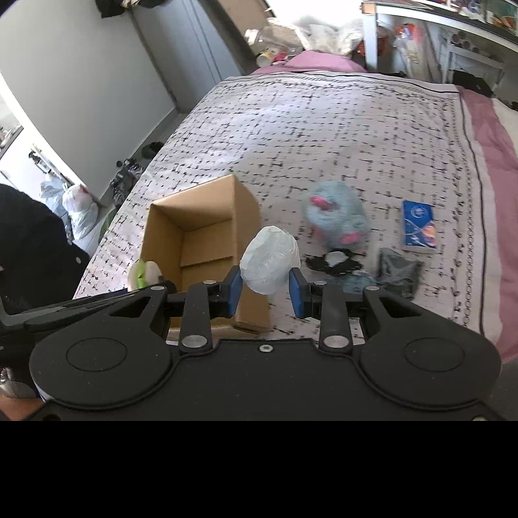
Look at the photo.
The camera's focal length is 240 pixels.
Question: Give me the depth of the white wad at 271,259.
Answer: Close to 135 millimeters.

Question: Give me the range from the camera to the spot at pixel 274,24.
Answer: About 717 millimeters.

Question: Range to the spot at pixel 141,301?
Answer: Close to 80 millimeters.

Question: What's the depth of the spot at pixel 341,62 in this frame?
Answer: Around 671 millimeters.

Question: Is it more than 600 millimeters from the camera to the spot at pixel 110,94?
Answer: yes

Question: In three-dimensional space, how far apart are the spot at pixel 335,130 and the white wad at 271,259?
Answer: I'd say 421 millimeters.

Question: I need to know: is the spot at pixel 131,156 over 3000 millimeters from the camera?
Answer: no

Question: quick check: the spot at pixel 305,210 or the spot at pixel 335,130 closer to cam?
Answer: That would be the spot at pixel 305,210.

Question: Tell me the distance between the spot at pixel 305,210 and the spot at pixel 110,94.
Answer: About 1550 millimeters apart.

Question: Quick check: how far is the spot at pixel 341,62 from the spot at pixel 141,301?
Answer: ~860 millimeters

